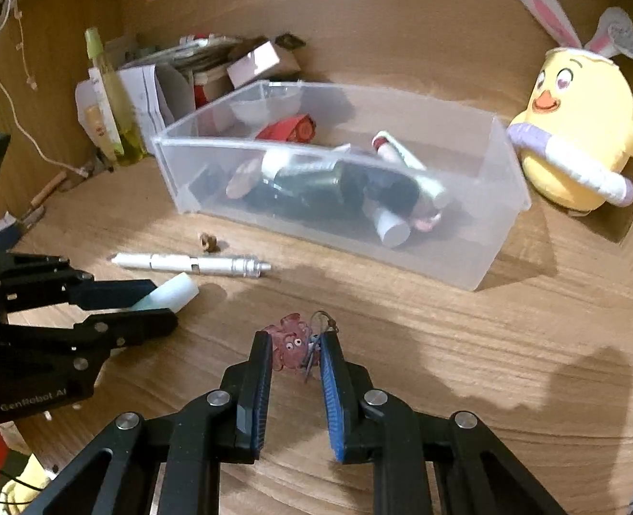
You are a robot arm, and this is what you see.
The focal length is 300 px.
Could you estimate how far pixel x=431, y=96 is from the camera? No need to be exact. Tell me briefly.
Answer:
In this image, the depth of pixel x=431, y=96 is roughly 331mm.
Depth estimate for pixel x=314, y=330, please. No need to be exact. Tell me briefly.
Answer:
Pixel x=314, y=330 appears at a camera distance of 125mm.
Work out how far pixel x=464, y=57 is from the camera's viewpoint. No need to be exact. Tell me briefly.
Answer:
The camera is separated from pixel x=464, y=57 by 275mm.
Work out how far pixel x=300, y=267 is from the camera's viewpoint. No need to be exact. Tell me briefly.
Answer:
The distance from the camera to pixel x=300, y=267 is 198mm.
